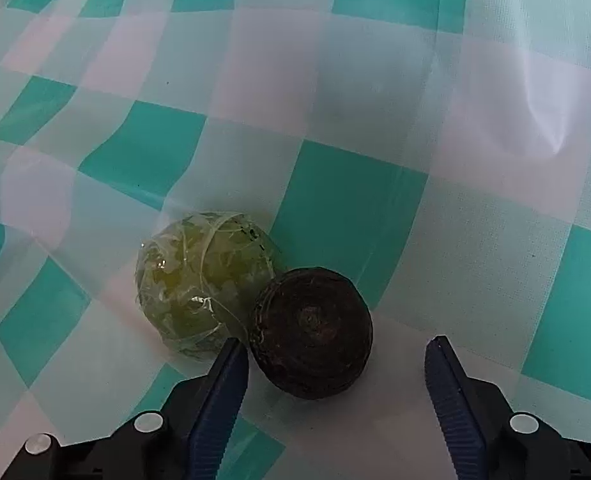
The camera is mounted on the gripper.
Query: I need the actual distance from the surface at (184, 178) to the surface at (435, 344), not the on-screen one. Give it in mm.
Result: 140 mm
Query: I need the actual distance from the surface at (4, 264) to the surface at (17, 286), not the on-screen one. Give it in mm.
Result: 30 mm
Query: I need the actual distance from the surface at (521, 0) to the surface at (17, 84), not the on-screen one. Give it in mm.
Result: 319 mm
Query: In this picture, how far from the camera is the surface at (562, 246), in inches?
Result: 4.5 in
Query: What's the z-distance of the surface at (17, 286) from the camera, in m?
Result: 0.189 m
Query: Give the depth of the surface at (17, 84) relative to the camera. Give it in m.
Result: 0.228 m
